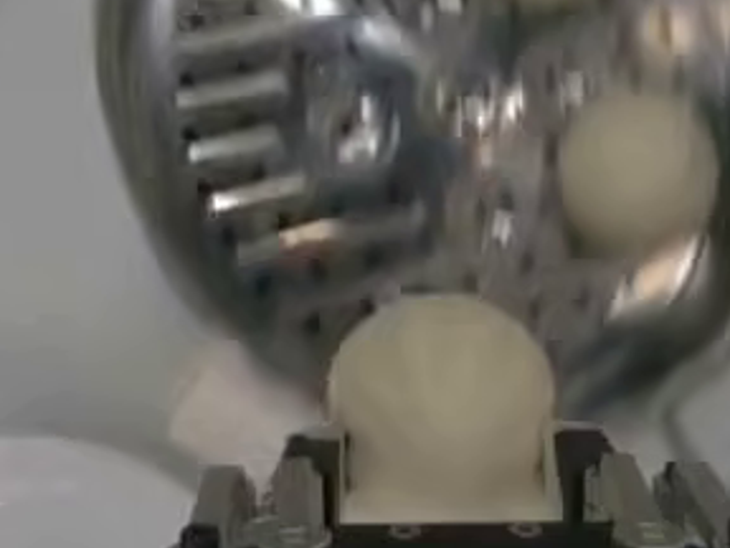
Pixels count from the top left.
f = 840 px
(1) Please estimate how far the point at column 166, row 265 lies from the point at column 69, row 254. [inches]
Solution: 6.4
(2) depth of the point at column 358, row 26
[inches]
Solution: 14.9
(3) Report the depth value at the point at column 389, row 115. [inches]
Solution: 14.9
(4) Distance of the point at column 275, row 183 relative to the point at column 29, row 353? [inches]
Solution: 8.2
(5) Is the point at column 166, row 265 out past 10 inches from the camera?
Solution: Yes.
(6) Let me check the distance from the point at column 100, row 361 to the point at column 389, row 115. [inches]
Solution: 9.2
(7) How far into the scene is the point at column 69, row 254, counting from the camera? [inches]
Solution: 19.4
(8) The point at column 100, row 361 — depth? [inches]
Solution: 19.3
